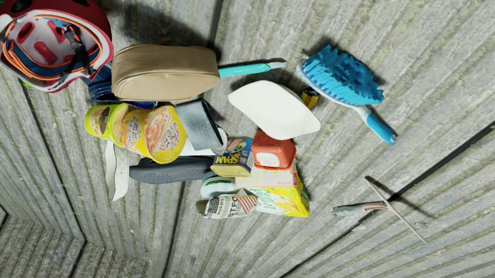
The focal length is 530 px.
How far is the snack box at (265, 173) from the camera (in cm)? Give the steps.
Edge pixels: (234, 177), (295, 173)
Real size ~ 15.1 cm
Size in the image = sqrt((295 - 234)**2 + (177 - 173)**2) = 61 px
Depth = focal length * real size / size in the image = 530 * 15.1 / 61 = 131.2 cm
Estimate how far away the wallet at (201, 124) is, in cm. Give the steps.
Edge pixels: (189, 101), (209, 148)
Real size ~ 11.9 cm
Size in the image = sqrt((209 - 189)**2 + (148 - 101)**2) = 51 px
Depth = focal length * real size / size in the image = 530 * 11.9 / 51 = 123.7 cm
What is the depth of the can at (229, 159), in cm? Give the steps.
Edge pixels: (211, 165), (252, 165)
Real size ~ 10.2 cm
Size in the image = 252 - 211 = 41 px
Depth = focal length * real size / size in the image = 530 * 10.2 / 41 = 131.9 cm
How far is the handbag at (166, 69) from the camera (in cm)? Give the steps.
Edge pixels: (111, 72), (220, 74)
Real size ~ 20.4 cm
Size in the image = sqrt((220 - 111)**2 + (74 - 72)**2) = 109 px
Depth = focal length * real size / size in the image = 530 * 20.4 / 109 = 99.2 cm
